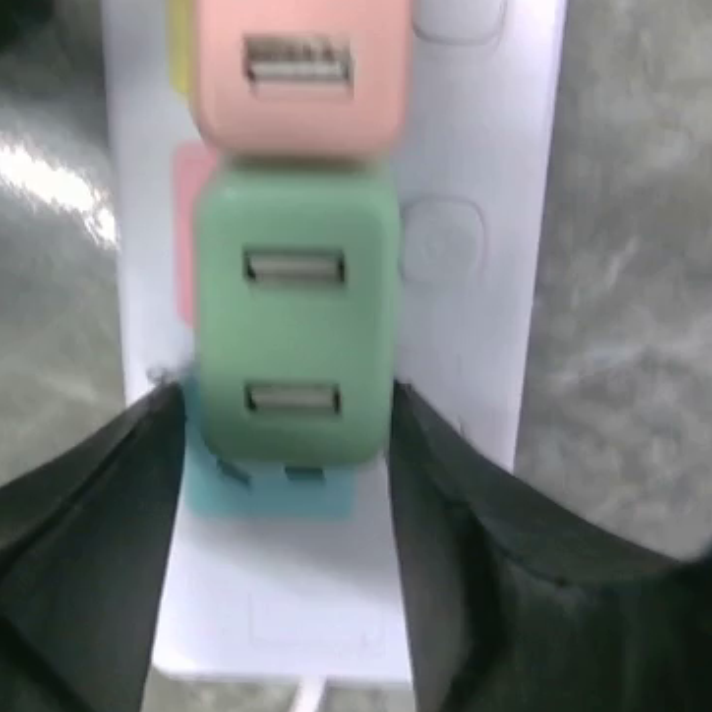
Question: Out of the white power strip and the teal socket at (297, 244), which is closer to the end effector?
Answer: the white power strip

